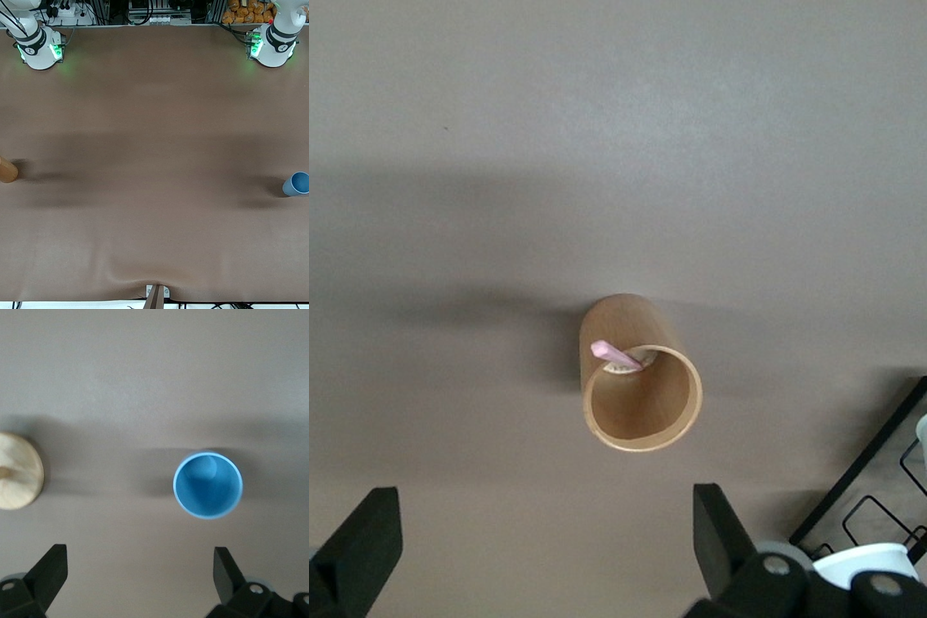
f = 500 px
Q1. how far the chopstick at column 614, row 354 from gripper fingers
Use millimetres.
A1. 164 millimeters

